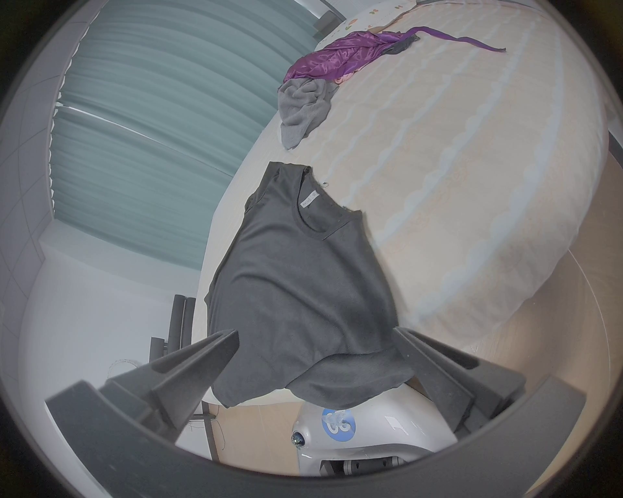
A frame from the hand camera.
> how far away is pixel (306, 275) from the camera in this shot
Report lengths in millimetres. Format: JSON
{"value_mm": 219}
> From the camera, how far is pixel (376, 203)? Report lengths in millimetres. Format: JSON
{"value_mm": 177}
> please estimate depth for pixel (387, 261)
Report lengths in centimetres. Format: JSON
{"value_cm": 15}
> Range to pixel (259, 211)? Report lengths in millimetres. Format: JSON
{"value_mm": 416}
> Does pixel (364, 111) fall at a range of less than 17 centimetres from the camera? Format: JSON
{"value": false}
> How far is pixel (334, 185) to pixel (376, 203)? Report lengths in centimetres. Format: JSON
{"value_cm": 9}
